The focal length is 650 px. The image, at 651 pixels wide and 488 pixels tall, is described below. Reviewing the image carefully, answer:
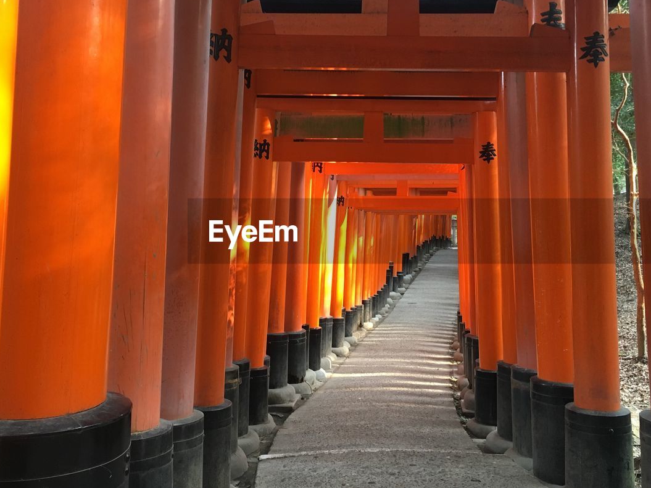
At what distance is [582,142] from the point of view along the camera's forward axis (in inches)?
164

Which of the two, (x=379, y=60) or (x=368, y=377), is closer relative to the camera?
(x=379, y=60)

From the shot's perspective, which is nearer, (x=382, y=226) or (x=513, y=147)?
(x=513, y=147)

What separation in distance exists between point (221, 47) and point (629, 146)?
808cm

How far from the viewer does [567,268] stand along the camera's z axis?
196 inches

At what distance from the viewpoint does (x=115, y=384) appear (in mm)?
2821

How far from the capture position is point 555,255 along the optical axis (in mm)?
4983

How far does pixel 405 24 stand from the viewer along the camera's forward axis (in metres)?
4.53

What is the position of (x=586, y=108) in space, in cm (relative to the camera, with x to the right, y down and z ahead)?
(165, -86, 416)

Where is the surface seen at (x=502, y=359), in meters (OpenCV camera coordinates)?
(1.77, 1.16, 6.61)

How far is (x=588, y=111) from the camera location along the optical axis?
4157 millimetres

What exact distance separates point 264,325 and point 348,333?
8.37 metres

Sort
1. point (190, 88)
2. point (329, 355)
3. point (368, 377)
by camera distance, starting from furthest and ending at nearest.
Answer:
point (329, 355), point (368, 377), point (190, 88)

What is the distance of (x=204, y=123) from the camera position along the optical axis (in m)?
3.80

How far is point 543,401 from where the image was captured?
4.79 m

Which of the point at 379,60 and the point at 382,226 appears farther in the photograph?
the point at 382,226

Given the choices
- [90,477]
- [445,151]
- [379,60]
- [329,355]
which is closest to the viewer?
[90,477]

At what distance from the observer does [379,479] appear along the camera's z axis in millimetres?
4460

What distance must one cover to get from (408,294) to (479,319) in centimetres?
2005

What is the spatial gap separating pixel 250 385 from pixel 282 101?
3203 mm

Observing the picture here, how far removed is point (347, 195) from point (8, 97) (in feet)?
44.8

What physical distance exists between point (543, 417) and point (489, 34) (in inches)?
137

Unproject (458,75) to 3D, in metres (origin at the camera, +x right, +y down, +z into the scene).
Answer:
(1.31, -1.66, 6.45)
